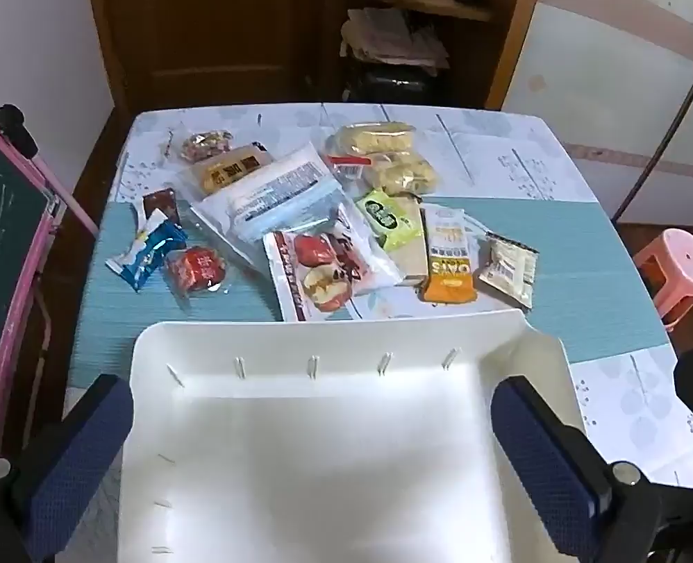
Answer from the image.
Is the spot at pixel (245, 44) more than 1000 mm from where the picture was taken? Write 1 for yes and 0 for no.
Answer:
1
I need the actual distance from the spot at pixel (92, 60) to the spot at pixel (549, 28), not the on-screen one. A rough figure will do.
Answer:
151 cm
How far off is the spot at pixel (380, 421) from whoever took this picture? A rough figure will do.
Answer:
34 cm
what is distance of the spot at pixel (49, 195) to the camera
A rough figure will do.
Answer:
59 cm
